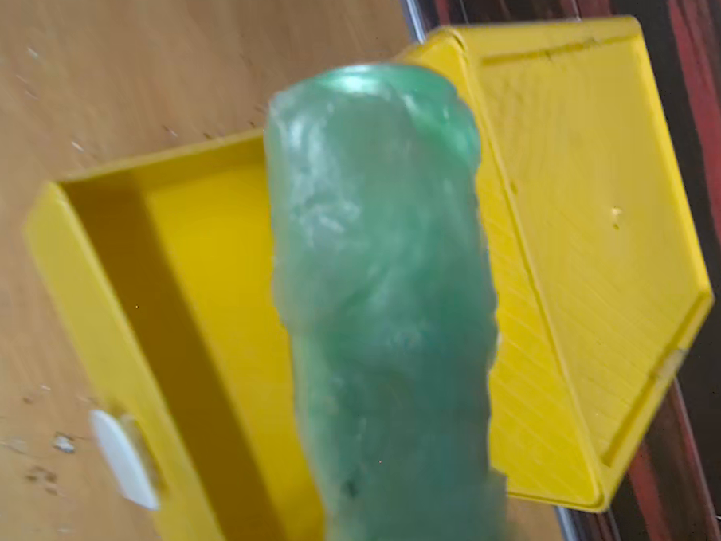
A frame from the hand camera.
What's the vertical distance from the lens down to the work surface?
330 mm
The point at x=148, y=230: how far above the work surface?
77 mm
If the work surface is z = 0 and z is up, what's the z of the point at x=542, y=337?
219 mm
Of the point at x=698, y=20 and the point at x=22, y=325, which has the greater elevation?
the point at x=698, y=20
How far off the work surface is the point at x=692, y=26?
232 mm
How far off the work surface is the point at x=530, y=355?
212 mm
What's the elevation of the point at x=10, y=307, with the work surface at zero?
0 mm
